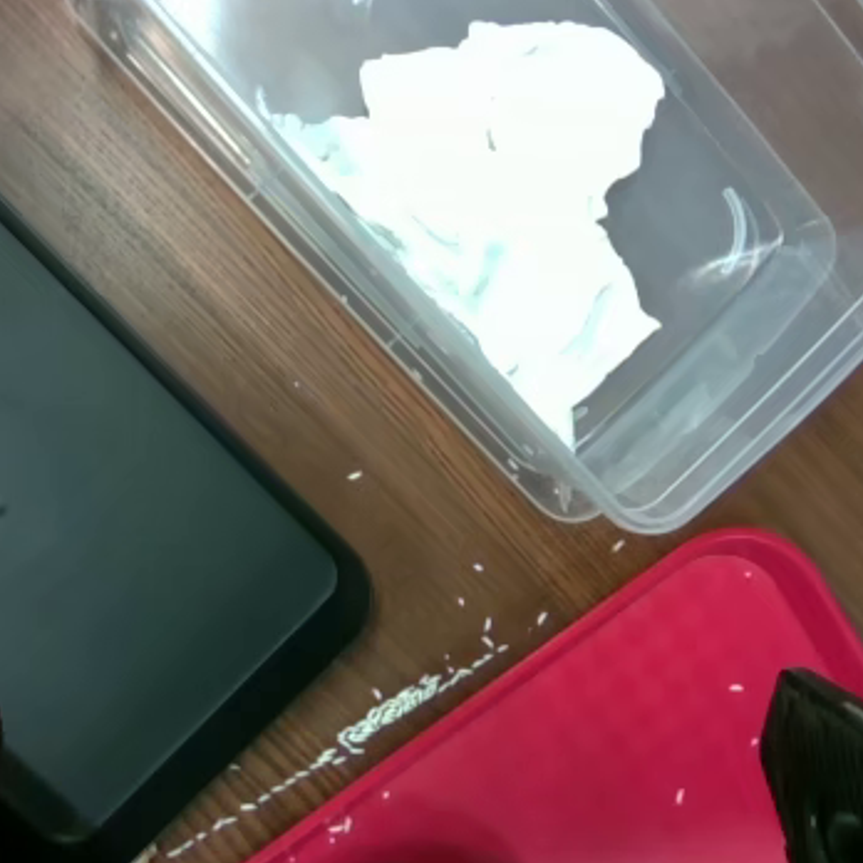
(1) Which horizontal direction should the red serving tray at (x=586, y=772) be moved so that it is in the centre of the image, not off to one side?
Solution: Left.
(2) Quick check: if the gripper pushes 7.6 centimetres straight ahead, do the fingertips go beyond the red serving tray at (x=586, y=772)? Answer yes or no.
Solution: No.
